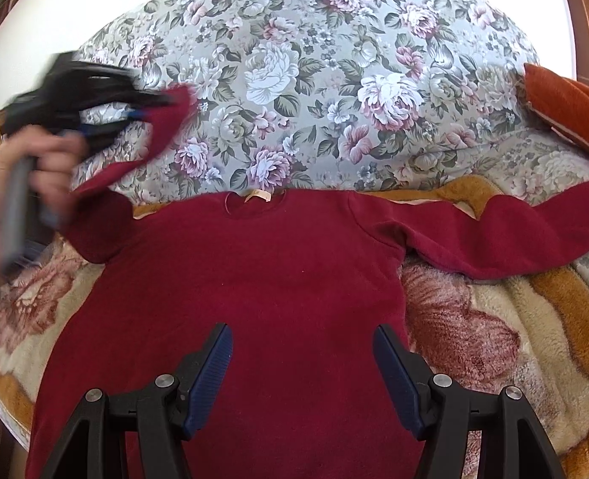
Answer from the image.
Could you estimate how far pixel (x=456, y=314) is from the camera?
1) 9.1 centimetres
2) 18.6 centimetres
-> 2
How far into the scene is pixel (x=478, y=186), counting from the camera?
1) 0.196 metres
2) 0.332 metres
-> 2
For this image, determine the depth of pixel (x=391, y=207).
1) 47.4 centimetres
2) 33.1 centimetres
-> 2
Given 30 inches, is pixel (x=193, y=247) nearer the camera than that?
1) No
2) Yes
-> 2
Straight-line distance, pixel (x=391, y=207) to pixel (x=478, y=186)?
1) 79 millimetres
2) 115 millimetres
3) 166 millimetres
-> 3
